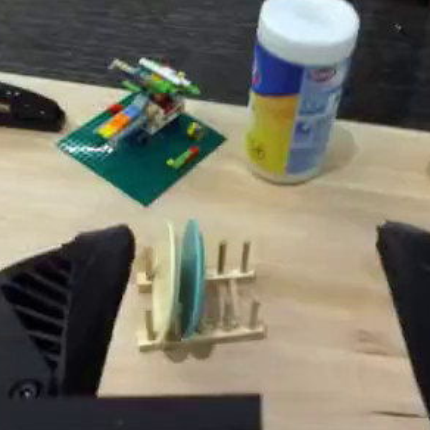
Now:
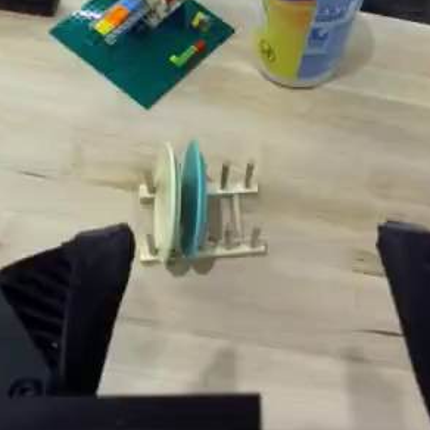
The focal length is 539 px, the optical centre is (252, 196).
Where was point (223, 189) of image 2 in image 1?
[220, 274]
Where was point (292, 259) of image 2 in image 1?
[292, 342]
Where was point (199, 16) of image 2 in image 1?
[194, 126]
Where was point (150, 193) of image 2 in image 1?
[149, 280]
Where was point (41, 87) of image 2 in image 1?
[45, 190]
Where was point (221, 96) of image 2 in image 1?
[215, 193]
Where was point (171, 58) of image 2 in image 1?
[168, 161]
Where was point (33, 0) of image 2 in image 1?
[42, 118]
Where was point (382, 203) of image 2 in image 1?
[377, 285]
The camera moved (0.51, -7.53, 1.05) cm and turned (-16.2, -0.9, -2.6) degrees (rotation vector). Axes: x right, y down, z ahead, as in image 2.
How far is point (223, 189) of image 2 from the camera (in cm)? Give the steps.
Match in image 1: (220, 274)
Lens distortion: small
Corrected for the turn = (220, 274) rotated by (16.2, 0.9, 2.6) degrees = (229, 119)
Disparity in y = 119 - 189 = -70 px
Pixels from centre = 119 - 196 = -77 px
Depth = (focal length * move down - pixels from centre * move ahead) / disparity = (539 * (-7.53) - (-77) * 1.05) / (-70) = (-4058.67 - (-80.85)) / (-70) = -3977.82 / (-70) = 56.8 cm
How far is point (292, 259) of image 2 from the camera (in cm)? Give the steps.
Match in image 1: (292, 342)
Lens distortion: small
Corrected for the turn = (292, 342) rotated by (16.2, 0.9, 2.6) degrees = (296, 188)
Disparity in y = 188 - 259 = -71 px
Pixels from centre = 188 - 196 = -8 px
Depth = (focal length * move down - pixels from centre * move ahead) / disparity = (539 * (-7.53) - (-8) * 1.05) / (-71) = (-4058.67 - (-8.4)) / (-71) = -4050.27 / (-71) = 57.0 cm
